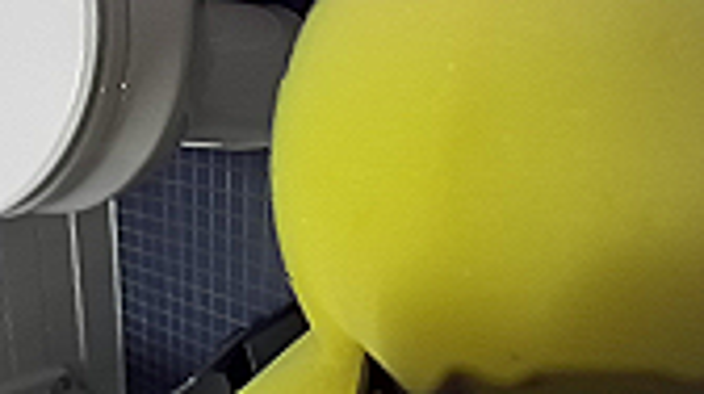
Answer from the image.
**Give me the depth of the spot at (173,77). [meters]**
0.292

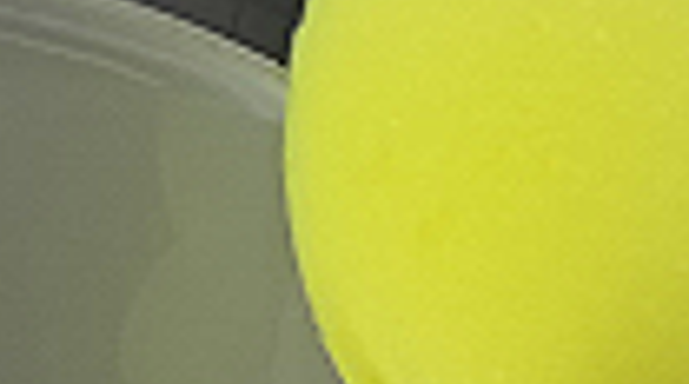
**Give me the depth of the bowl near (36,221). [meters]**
0.245

